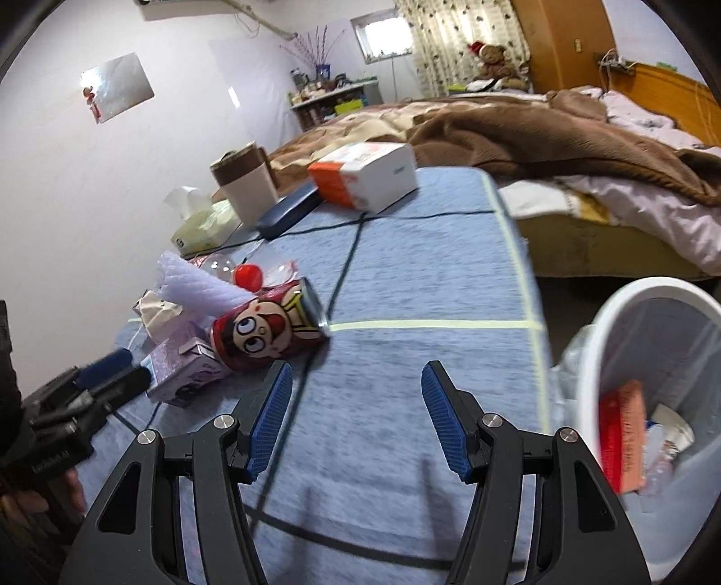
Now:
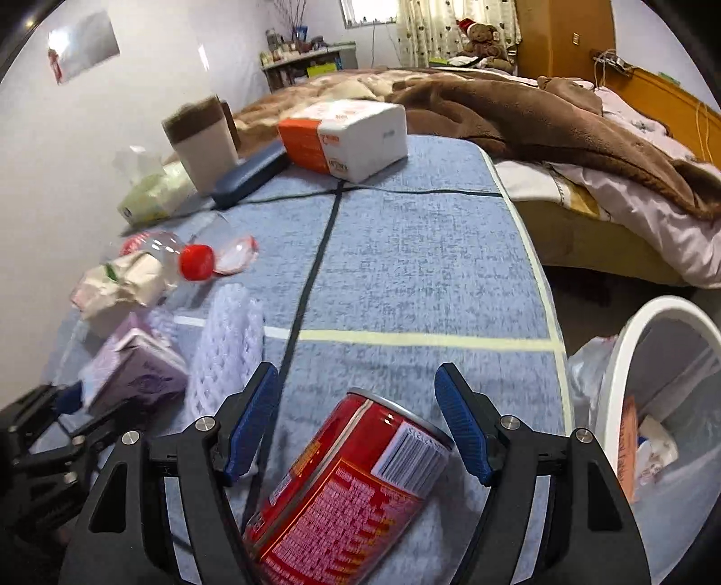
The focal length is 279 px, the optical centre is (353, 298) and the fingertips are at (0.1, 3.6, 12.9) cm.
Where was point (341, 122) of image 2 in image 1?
[358, 164]
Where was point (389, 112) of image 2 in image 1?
[397, 152]
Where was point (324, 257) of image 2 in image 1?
[348, 272]
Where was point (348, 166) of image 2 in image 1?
[368, 200]
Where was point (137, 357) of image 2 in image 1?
[199, 360]
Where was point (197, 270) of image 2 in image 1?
[249, 284]
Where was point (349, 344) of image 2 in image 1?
[362, 329]
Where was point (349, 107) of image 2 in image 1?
[365, 150]
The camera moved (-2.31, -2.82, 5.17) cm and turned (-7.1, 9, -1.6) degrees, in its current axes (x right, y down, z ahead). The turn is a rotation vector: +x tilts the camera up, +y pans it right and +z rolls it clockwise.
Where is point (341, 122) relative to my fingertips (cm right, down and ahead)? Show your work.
Same point in image 1: (358, 164)
Lens distortion: too large to triangulate
Depth by eye ~ 22.1 cm
Right of the camera ~ -1.1 cm
Down from the camera ~ -16.4 cm
Offset = (right, down, depth) - fingertips = (-1.1, -16.4, 22.1) - (0.1, 3.6, 12.9) = (-1.2, -20.0, 9.2) cm
Between the fingers? no
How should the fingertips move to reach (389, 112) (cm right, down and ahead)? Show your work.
Same point in image 1: (397, 152)
Lens distortion: noticeable, but triangulation still works here
Corrected for the turn = (397, 152) rotated by (7.1, -9, 1.6) degrees = (359, 108)
Shift in x = 359 - 389 = -30 px
Pixels from centre = 359 - 353 = 6 px
Depth = (focal length * move right - pixels from centre * move ahead) / shift = (279 * (-2.31) - 6 * 5.17) / (-30) = (-644.49 - 31.02) / (-30) = -675.51 / (-30) = 22.5 cm
Right of the camera ~ 3.4 cm
Down from the camera ~ -18.2 cm
Offset = (right, down, depth) - fingertips = (3.4, -18.2, 22.5) - (0.1, 3.6, 12.9) = (3.3, -21.8, 9.6) cm
Between the fingers? no
